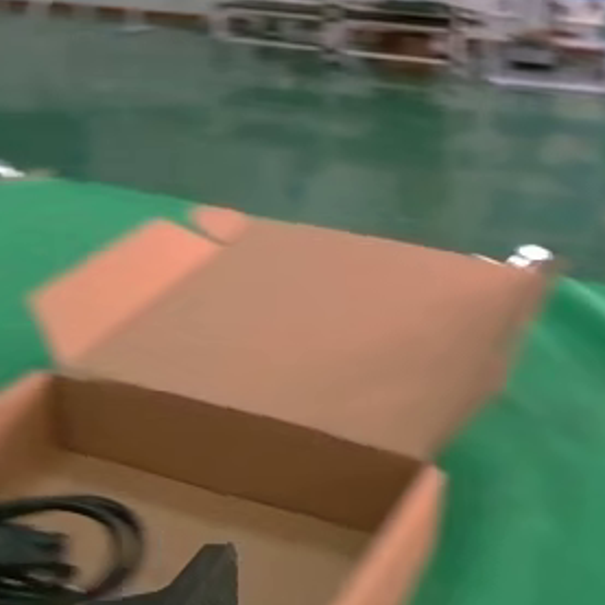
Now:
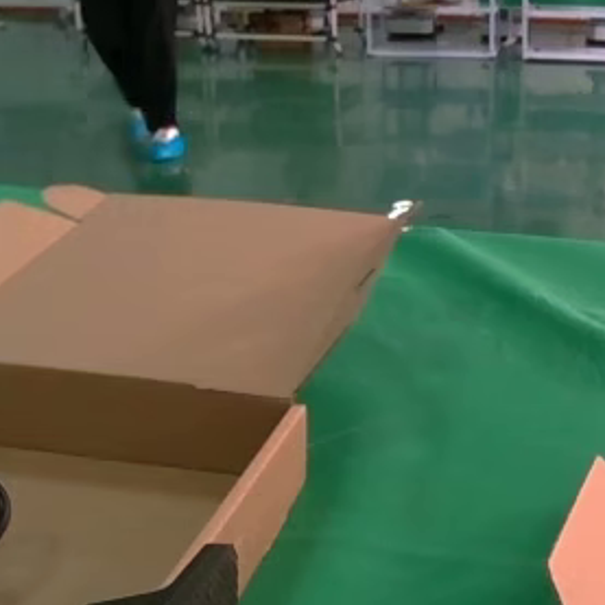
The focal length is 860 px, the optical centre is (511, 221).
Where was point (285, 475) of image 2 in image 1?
[417, 542]
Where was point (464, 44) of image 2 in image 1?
[583, 78]
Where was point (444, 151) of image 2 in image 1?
[555, 184]
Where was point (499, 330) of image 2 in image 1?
out of view
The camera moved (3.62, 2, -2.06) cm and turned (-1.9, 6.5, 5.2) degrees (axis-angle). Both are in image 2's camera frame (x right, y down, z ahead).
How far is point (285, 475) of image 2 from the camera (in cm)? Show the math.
Match in image 1: (417, 542)
Lens distortion: small
Without the rotation = (417, 542) rotated by (1.9, -6.5, -5.2) degrees = (347, 527)
Parallax in x = 347 - 285 = 62 px
Pixels from centre = 347 - 511 = -164 px
Depth = (focal length * move right - pixels from centre * move ahead) / parallax = (860 * 3.62 - (-164) * (-2.06)) / 62 = (3113.2 - 337.84) / 62 = 2775.36 / 62 = 44.8 cm
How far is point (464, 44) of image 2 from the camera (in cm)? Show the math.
Match in image 1: (583, 78)
Lens distortion: small
Without the rotation = (583, 78) rotated by (1.9, -6.5, -5.2) degrees = (471, 47)
Parallax in x = 471 - 464 = 7 px, too small to triangulate
Estimated depth ~ 566.8 cm
